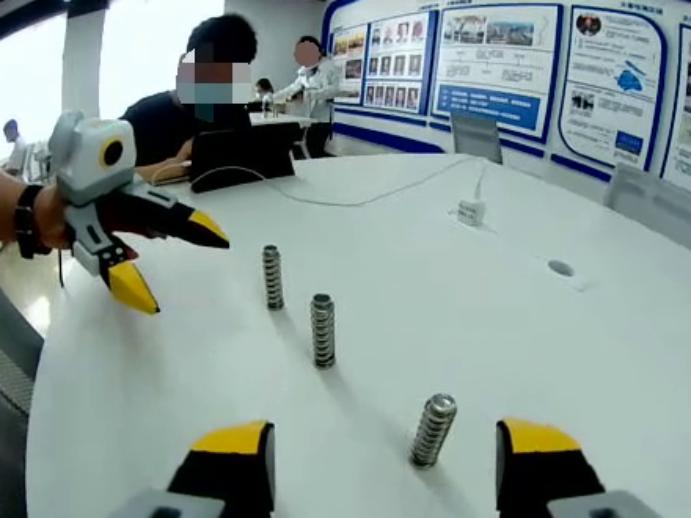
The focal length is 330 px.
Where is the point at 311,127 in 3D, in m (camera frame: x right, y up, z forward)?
(-0.268, 0.969, 2.323)

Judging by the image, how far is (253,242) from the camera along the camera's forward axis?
1.342ft

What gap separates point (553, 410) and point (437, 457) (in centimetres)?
10.1

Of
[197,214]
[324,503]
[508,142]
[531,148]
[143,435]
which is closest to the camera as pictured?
[324,503]

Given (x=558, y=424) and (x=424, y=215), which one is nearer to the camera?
(x=558, y=424)

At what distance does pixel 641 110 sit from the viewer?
1.165 metres

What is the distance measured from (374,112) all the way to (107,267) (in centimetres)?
366.0

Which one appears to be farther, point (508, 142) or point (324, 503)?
point (508, 142)

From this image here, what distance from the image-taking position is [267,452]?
0.089m

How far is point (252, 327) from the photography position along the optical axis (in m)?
0.267

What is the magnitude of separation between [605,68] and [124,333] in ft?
7.695

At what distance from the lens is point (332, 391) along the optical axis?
211mm

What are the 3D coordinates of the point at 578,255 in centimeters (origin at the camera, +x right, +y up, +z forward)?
(35.7, 0.9, 42.1)

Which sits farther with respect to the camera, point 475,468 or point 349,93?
point 349,93

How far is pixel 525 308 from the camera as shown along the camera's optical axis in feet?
0.978

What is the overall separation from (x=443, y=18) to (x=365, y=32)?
130.8 cm

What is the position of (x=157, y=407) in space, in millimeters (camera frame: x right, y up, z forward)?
(-132, -99, 185)

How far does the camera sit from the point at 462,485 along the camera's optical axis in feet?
0.476

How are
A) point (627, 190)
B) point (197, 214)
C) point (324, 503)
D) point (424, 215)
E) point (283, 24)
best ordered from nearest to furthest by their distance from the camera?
1. point (324, 503)
2. point (197, 214)
3. point (424, 215)
4. point (627, 190)
5. point (283, 24)

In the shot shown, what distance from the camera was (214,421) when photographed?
18.2 centimetres

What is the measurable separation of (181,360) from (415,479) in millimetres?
187

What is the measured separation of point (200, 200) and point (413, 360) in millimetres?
491

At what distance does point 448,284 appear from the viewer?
33.4cm
